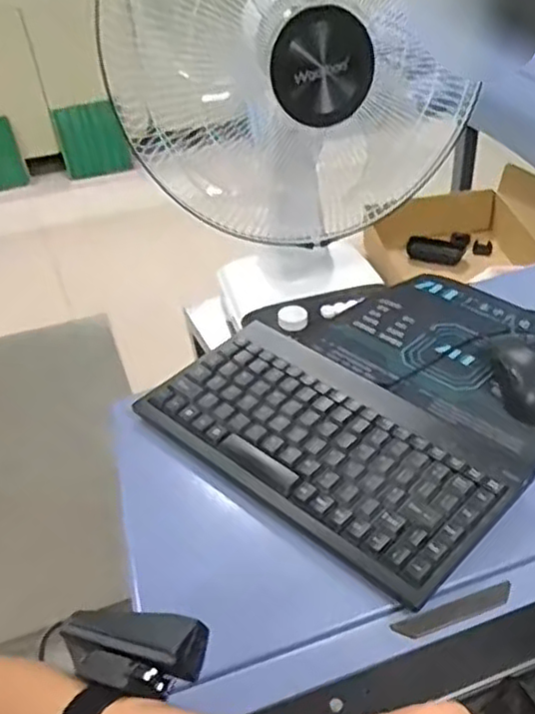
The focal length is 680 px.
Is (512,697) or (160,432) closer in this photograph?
(512,697)

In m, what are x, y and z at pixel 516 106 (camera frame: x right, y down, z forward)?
(0.541, -0.532, 1.522)

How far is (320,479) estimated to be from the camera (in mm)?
493

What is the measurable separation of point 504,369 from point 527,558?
0.665 ft

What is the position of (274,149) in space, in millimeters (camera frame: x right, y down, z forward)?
(15, -297, 1060)

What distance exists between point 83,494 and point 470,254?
842mm

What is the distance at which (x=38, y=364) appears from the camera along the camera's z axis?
1.119 meters

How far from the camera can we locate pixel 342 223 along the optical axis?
42.67 inches

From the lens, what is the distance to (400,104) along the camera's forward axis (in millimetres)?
1000

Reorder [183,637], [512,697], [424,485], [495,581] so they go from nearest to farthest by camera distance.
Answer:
[183,637], [512,697], [495,581], [424,485]

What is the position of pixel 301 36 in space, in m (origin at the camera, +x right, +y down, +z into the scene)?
(0.043, -0.357, 0.839)

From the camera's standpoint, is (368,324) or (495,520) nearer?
(495,520)

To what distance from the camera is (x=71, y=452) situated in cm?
87.8

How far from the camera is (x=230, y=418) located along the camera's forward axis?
0.556 m

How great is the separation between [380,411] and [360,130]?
0.602 meters

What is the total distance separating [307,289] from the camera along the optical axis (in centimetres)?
115.2

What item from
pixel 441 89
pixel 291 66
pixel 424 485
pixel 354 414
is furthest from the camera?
pixel 441 89

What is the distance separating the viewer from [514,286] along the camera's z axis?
0.725 metres

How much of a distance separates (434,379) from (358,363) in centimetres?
7.1

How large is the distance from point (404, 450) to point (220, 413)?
15.5cm

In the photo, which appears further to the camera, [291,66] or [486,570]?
[291,66]

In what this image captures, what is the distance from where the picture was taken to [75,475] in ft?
2.867

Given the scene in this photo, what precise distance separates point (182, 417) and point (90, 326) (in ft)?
2.126
